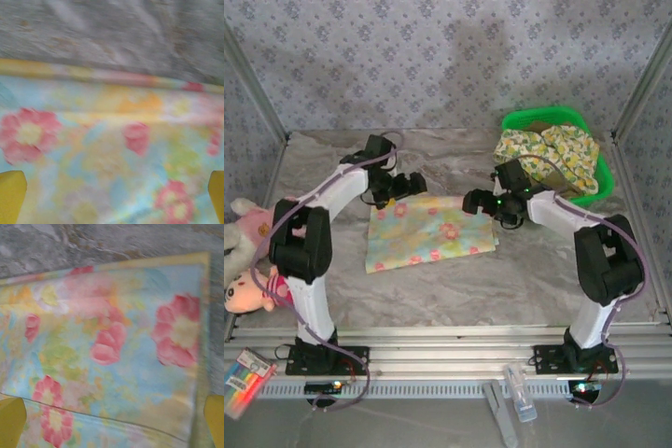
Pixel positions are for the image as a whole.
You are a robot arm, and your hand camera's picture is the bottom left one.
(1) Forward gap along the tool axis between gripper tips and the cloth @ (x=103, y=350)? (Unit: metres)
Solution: about 0.066 metres
